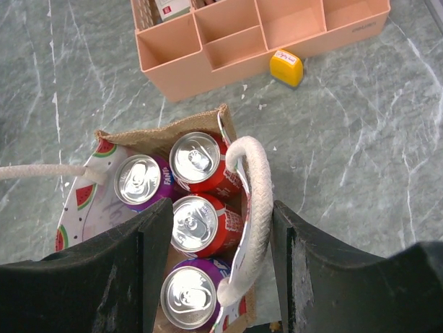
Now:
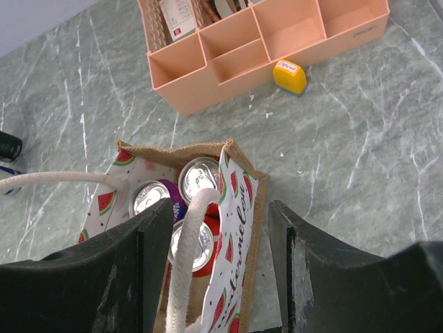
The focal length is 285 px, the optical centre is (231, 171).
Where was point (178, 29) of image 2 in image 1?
[168, 8]
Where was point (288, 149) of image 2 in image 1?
[282, 143]
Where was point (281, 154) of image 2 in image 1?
[274, 148]
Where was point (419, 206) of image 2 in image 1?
[408, 205]
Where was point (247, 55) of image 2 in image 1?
[243, 42]
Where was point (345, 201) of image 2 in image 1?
[338, 198]
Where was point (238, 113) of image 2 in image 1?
[230, 103]
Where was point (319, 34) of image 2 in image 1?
[318, 26]
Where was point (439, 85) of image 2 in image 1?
[432, 87]
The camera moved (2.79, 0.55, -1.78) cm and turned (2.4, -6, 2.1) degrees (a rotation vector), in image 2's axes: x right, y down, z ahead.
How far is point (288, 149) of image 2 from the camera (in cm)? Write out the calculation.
Same point in image 1: (282, 143)
Lens distortion: small
Without the rotation = (282, 143) rotated by (-2.4, 6, -2.1) degrees = (312, 152)
Parallax in x = 312 - 288 = 24 px
Pixels from centre = 312 - 231 = 81 px
Depth = (focal length * move right - pixels from centre * move ahead) / parallax = (285 * 2.79 - 81 * (-1.78)) / 24 = (795.15 - (-144.18)) / 24 = 939.33 / 24 = 39.1 cm
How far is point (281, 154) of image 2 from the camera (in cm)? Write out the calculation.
Same point in image 1: (274, 148)
Lens distortion: small
Without the rotation = (274, 148) rotated by (-2.4, 6, -2.1) degrees = (304, 157)
Parallax in x = 304 - 281 = 23 px
Pixels from centre = 304 - 231 = 73 px
Depth = (focal length * move right - pixels from centre * move ahead) / parallax = (285 * 2.79 - 73 * (-1.78)) / 23 = (795.15 - (-129.94)) / 23 = 925.09 / 23 = 40.2 cm
